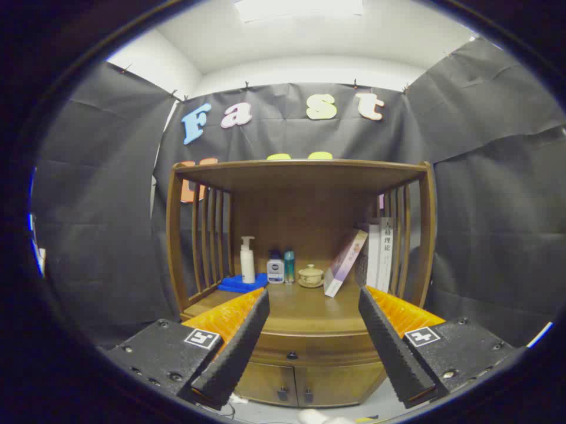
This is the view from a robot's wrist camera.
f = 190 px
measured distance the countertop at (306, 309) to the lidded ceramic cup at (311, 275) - 6.3 inches
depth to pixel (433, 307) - 25.8 inches
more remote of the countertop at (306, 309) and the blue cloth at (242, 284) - The blue cloth
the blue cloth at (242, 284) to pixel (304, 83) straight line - 60.5 inches
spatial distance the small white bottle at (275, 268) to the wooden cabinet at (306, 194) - 12.6 inches
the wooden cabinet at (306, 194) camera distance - 26.8 inches
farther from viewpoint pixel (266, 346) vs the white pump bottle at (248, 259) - The white pump bottle at (248, 259)
